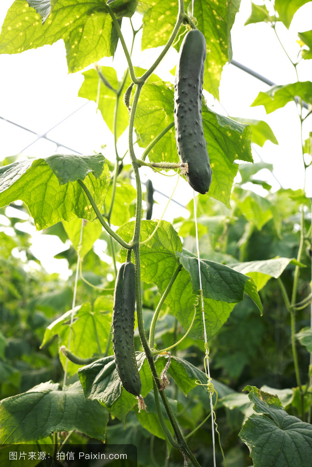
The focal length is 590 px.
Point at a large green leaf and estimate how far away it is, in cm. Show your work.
Pixel: (182, 287)
Opposite edges: (128, 223), (223, 324)
Size in pixels = √((223 - 128)² + (324 - 223)²) = 139 px
True size ≈ 19.1 cm
Depth = focal length · true size / size in pixels = 590 · 19.1 / 139 = 81.1 cm
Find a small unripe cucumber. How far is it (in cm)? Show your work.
Pixel: (191, 110)
Opposite edges: (188, 32), (195, 190)
Size in pixels = √((195 - 188)² + (190 - 32)²) = 158 px
True size ≈ 17.4 cm
Depth = focal length · true size / size in pixels = 590 · 17.4 / 158 = 65.0 cm
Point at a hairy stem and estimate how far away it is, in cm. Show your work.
Pixel: (160, 305)
Opposite edges: (149, 345), (179, 264)
Size in pixels = √((179 - 149)² + (345 - 264)²) = 86 px
True size ≈ 11.1 cm
Depth = focal length · true size / size in pixels = 590 · 11.1 / 86 = 76.2 cm
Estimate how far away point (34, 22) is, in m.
0.790
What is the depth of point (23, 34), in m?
0.794
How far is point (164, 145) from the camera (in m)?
0.872
